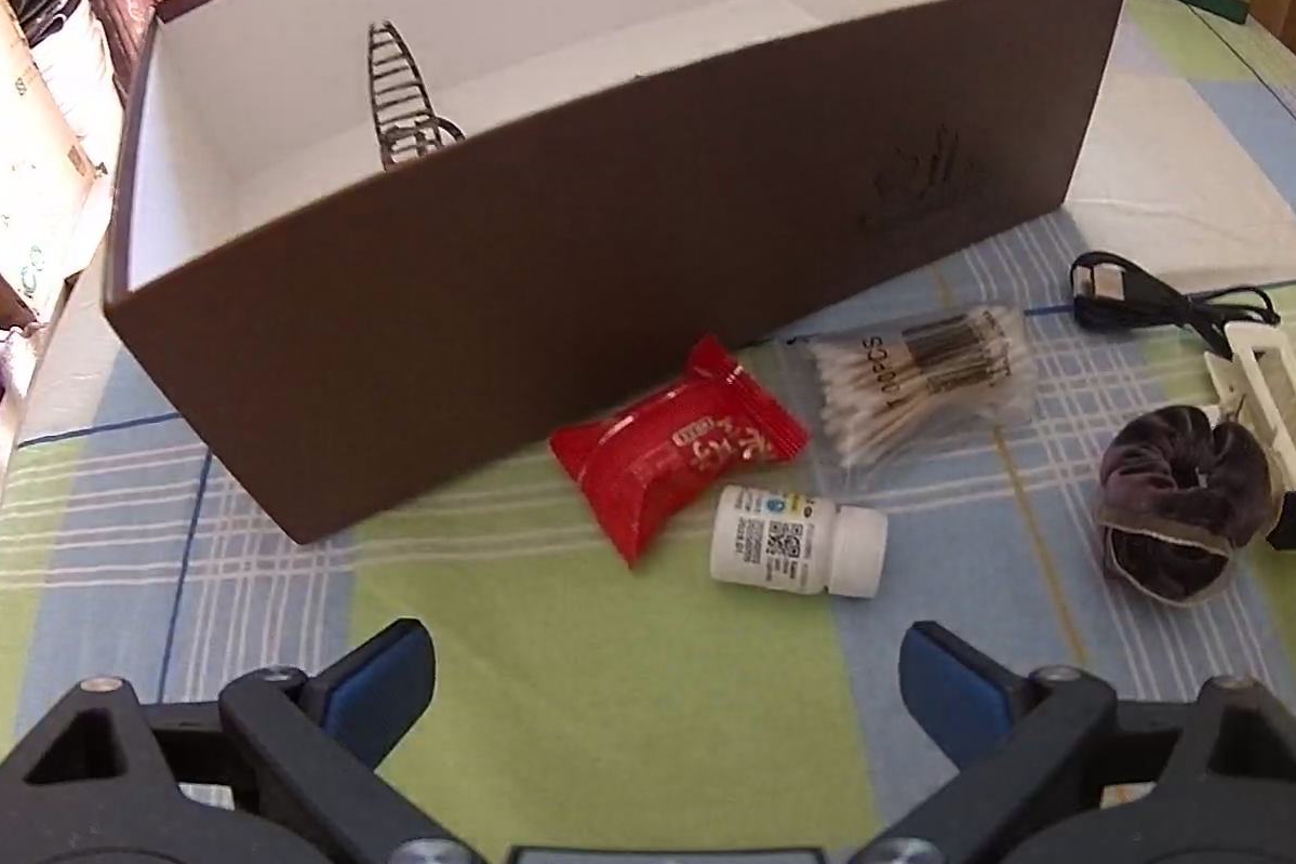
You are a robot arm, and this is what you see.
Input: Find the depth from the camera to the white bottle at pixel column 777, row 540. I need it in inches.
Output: 8.5 inches.
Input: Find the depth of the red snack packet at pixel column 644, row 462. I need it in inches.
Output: 9.3 inches.
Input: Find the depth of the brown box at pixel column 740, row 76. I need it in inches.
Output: 7.6 inches.
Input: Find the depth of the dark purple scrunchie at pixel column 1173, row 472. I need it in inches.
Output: 8.2 inches.
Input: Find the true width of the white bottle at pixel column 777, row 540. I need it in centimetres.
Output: 2.7 centimetres.
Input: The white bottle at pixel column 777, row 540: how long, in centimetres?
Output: 4.8 centimetres.
